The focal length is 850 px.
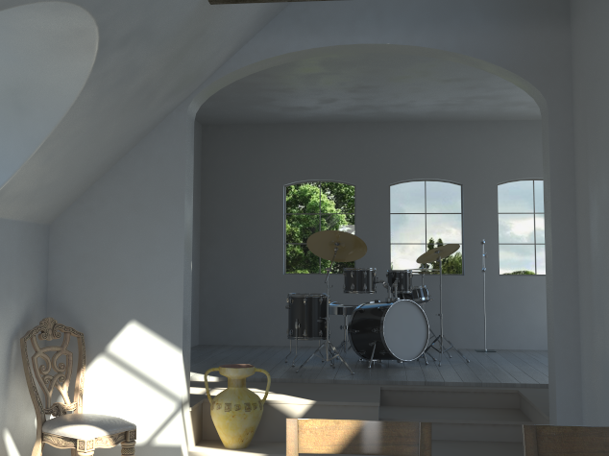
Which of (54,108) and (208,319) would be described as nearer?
(54,108)

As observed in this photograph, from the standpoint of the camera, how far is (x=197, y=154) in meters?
11.2

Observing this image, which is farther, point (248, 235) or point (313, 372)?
point (248, 235)

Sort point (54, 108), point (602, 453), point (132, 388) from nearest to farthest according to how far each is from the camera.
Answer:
point (602, 453) < point (54, 108) < point (132, 388)

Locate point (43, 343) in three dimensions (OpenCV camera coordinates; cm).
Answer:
(-189, 83, 616)

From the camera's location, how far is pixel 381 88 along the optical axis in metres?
9.17

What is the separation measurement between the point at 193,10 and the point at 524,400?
4.27 meters

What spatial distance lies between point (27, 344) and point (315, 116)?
19.0 ft

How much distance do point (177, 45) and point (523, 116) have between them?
6622 millimetres

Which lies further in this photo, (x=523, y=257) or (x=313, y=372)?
(x=523, y=257)

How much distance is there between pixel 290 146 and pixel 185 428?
575cm

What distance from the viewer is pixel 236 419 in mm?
6336

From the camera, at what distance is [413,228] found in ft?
36.8

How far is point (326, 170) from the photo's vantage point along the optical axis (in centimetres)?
1128

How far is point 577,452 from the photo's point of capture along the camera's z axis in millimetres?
2720

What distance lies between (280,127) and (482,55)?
5.58 m

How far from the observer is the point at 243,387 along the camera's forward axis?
6499mm

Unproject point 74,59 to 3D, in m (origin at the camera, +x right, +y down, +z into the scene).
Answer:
(-1.26, -0.92, 4.58)

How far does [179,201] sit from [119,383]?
4.51ft

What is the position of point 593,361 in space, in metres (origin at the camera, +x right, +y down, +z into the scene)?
(1.83, 0.84, 5.51)

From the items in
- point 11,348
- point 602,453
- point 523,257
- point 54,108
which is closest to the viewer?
point 602,453

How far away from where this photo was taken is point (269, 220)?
37.1 feet

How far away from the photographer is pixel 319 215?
37.3 feet
